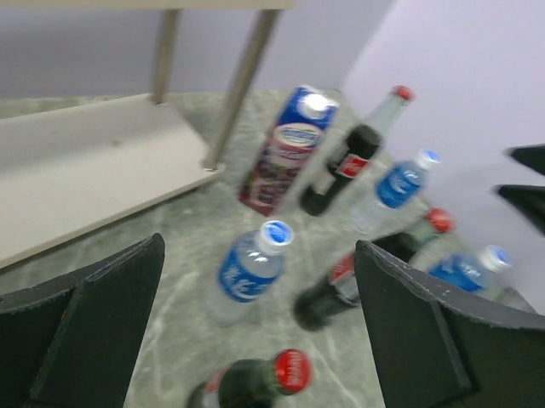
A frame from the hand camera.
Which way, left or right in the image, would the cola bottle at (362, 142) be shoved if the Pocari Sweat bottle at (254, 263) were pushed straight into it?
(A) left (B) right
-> B
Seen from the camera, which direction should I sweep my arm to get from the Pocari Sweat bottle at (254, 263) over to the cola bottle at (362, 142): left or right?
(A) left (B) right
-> B
